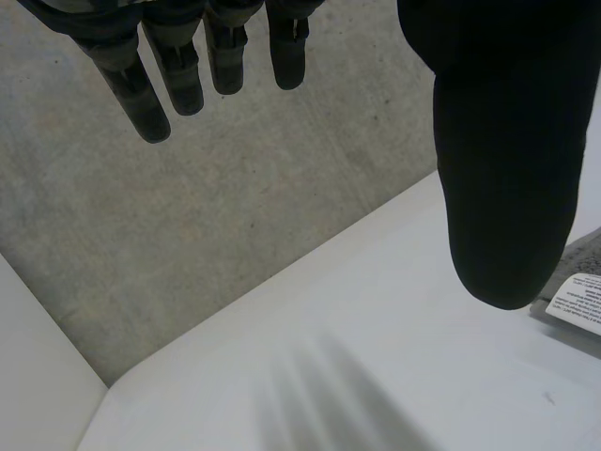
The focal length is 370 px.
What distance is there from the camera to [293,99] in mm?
667

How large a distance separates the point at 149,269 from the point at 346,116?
45.1 cm

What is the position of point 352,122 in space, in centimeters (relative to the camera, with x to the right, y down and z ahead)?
(9.7, -20.1, 69.8)

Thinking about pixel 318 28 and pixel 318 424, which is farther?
pixel 318 28

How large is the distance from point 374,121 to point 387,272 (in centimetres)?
37.7

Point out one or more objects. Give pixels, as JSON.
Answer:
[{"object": "label", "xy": [579, 302]}]

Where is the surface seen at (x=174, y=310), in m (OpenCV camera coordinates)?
(-0.225, 0.145, 0.652)

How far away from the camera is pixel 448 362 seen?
0.26 metres

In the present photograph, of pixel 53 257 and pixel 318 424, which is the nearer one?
pixel 318 424

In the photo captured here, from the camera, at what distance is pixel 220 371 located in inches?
17.56

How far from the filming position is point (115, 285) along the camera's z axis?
24.65 inches

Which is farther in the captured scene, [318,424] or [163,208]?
[163,208]

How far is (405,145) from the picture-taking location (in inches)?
28.65

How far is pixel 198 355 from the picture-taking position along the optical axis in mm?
530

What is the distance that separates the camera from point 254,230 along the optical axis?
67.3 cm

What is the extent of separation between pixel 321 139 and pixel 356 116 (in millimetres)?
83

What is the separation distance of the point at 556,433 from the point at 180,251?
0.58m

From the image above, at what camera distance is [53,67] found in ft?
1.89
